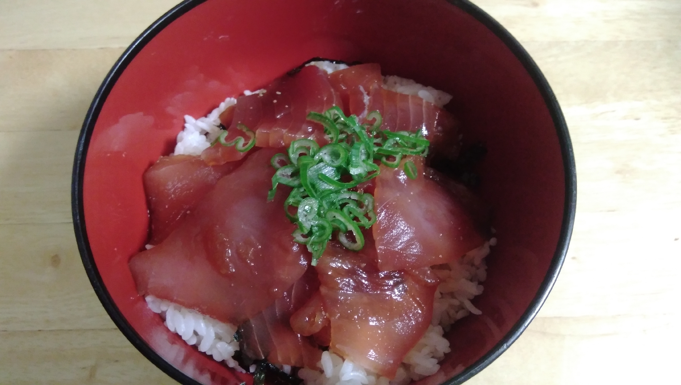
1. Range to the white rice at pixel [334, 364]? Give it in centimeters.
From the viewpoint of this photo, the white rice at pixel [334, 364] is 15.7 cm away.
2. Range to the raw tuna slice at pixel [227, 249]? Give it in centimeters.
From the viewpoint of this photo, the raw tuna slice at pixel [227, 249] is 16.1 cm away.
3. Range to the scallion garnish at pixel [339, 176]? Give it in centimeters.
From the viewpoint of this photo, the scallion garnish at pixel [339, 176] is 16.0 cm away.
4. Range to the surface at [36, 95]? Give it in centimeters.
From the viewpoint of this photo, the surface at [36, 95] is 20.7 cm away.
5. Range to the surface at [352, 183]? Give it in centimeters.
From the viewpoint of this photo, the surface at [352, 183] is 15.5 cm away.
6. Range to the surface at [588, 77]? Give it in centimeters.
From the viewpoint of this photo, the surface at [588, 77] is 20.8 cm away.
